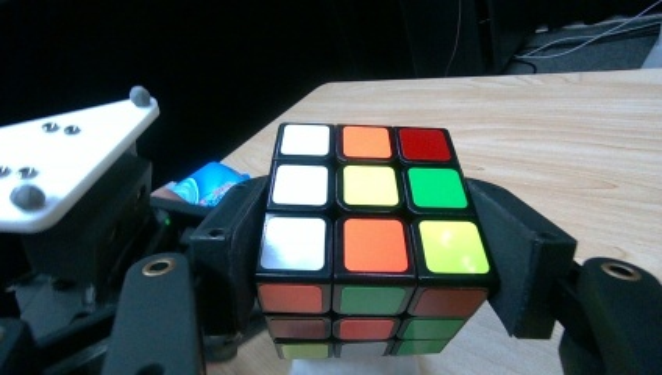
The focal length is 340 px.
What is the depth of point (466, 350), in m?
0.202
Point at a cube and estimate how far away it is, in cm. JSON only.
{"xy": [367, 235], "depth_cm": 7.9}
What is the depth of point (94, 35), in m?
0.722
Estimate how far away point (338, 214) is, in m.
0.084
